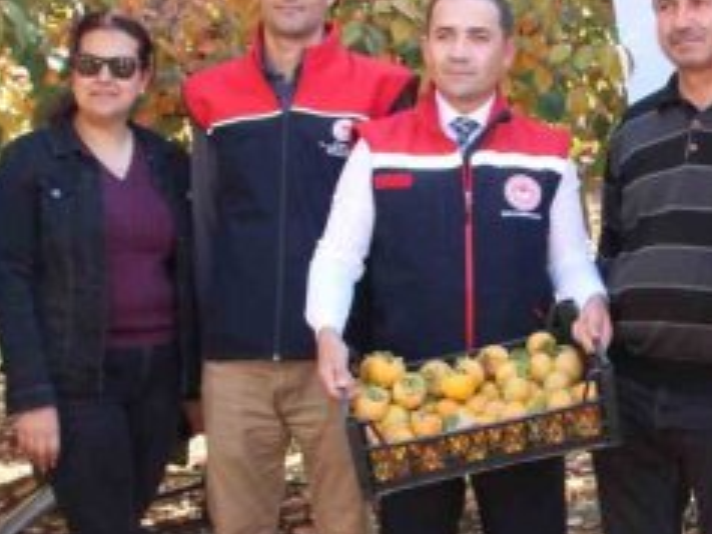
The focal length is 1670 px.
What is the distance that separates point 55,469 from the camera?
4342 mm

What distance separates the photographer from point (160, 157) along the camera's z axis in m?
4.43

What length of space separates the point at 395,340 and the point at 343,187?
15.0 inches

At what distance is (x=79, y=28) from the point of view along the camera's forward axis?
438 centimetres

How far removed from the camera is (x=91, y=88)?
14.1 feet

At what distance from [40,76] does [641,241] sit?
1.79m

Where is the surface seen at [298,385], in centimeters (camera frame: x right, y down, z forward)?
(-14, 30, 435)

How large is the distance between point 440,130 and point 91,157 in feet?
3.02

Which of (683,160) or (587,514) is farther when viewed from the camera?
(587,514)

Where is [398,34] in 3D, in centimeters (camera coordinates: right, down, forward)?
(12, -65, 473)

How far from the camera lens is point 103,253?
4285 millimetres

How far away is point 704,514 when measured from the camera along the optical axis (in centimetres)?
382

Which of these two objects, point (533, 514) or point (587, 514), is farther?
point (587, 514)

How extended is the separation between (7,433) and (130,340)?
4437 millimetres

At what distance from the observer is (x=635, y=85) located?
4.56 meters

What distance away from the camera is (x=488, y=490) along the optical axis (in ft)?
13.1

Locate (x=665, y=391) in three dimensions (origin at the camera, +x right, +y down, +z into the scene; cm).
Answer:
(71, 29, 381)

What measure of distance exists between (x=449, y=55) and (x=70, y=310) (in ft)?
3.78

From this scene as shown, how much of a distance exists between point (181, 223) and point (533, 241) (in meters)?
0.96

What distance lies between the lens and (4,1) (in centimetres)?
440
